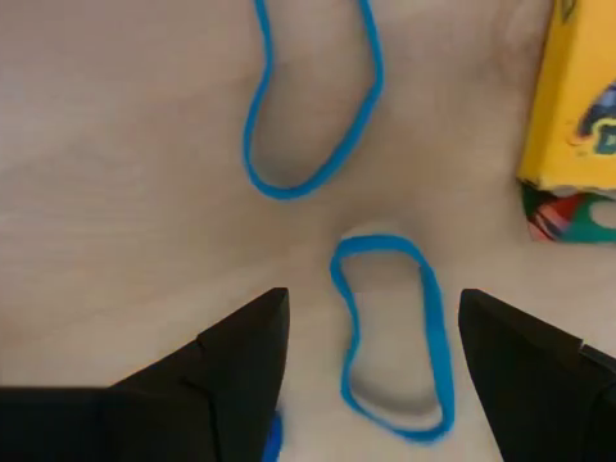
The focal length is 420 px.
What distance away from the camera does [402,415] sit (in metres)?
0.125

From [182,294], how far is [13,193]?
48mm

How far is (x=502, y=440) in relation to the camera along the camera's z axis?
81 mm

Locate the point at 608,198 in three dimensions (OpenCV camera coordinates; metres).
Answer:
(0.077, -0.008, 0.100)

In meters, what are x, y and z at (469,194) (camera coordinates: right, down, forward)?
(0.041, -0.009, 0.102)

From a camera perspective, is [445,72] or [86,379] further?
[86,379]

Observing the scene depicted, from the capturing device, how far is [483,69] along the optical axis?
0.093m

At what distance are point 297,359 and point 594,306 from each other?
0.086m

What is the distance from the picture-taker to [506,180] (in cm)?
10.0

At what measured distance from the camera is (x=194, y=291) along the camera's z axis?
11.4cm

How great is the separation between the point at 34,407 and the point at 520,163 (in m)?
0.103

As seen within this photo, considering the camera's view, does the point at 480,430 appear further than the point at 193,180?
Yes

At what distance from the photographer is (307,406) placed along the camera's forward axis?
126 millimetres

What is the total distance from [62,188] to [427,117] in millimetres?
91

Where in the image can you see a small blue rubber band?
[392,335]

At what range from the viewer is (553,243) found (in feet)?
0.344

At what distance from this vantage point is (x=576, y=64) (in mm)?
89
